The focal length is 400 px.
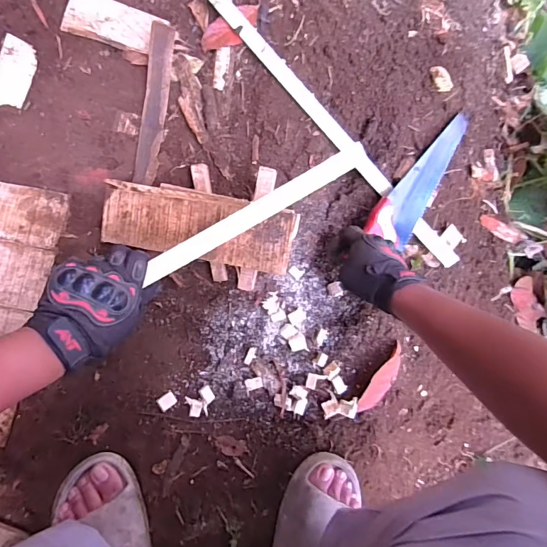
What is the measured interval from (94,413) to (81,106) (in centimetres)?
47.1

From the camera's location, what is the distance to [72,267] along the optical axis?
1.395 feet

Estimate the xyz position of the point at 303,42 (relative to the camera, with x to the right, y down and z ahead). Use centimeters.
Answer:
(5.3, -41.0, 68.3)

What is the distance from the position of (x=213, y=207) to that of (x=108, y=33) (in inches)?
13.66

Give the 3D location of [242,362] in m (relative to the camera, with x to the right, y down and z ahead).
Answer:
(-0.050, 0.138, 0.641)

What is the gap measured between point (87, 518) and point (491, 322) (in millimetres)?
544

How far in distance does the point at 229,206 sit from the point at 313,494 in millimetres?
436

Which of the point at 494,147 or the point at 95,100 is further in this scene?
the point at 494,147

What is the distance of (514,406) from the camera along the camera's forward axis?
363mm

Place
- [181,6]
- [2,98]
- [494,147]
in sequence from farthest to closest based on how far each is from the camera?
[494,147] > [181,6] > [2,98]

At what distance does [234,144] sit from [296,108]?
0.420 feet

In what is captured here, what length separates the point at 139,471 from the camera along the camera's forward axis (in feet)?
1.95

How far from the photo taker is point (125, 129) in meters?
0.60

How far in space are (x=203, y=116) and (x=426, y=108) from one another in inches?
16.91

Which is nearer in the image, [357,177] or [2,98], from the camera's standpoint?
[2,98]

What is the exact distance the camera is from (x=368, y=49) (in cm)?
72.6

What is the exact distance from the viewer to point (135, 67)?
0.61m

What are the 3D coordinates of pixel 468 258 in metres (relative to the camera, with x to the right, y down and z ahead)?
(0.372, -0.031, 0.790)

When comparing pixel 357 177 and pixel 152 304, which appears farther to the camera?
pixel 357 177

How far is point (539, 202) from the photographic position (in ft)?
2.82

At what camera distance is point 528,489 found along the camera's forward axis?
0.28 metres

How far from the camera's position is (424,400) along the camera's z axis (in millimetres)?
753

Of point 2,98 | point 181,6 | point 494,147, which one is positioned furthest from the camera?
point 494,147
